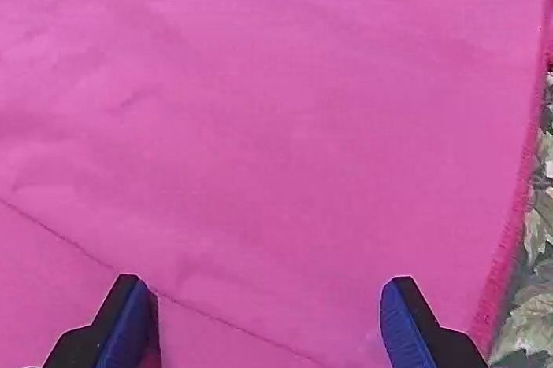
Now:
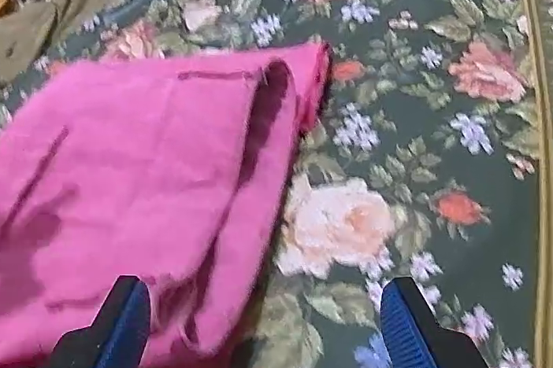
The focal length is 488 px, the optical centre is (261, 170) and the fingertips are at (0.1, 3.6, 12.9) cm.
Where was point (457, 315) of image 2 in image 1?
out of view
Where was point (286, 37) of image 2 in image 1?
out of view
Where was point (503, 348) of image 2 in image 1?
out of view
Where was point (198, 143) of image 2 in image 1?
[436, 43]
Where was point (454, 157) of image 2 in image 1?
out of view
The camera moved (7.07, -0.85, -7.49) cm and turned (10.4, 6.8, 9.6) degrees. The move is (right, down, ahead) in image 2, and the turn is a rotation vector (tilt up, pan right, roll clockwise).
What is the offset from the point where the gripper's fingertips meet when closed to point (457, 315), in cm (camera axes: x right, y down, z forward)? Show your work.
Match in image 1: out of view, so can't triangulate
Estimated depth ~ 17.4 cm
Right of the camera ~ 7.7 cm
Down from the camera ~ 5.7 cm
From the fingertips = (right, down, depth) - fingertips = (7.7, 5.7, 17.4) - (0.1, 3.6, 12.9) = (7.6, 2.1, 4.5) cm
Would closing now pinch that exact spot? no
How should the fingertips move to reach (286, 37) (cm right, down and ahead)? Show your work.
Match in image 1: out of view, so can't triangulate
Estimated depth ~ 34.5 cm
Right of the camera ~ 1.8 cm
Down from the camera ~ -9.7 cm
From the fingertips = (right, down, depth) - fingertips = (1.8, -9.7, 34.5) - (0.1, 3.6, 12.9) = (1.7, -13.3, 21.6) cm
Would closing now pinch that exact spot? no
